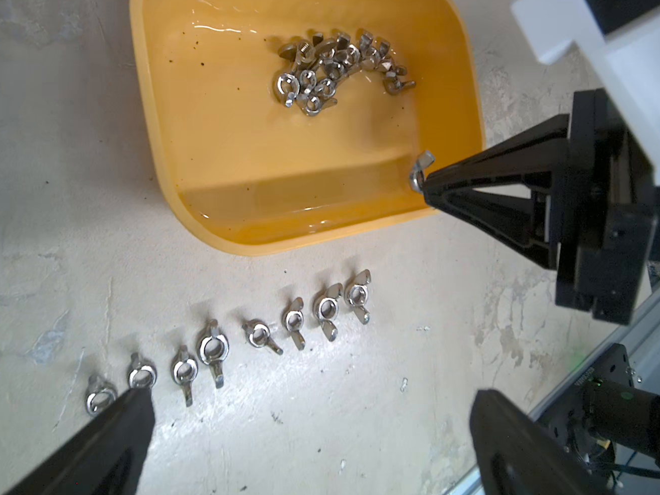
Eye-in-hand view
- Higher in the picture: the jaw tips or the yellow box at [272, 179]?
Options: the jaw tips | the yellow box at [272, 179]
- the yellow box at [272, 179]
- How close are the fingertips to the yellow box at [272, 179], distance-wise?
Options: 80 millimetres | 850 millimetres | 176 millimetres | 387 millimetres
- 176 millimetres
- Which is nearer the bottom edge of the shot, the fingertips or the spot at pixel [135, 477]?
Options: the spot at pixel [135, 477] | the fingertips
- the spot at pixel [135, 477]
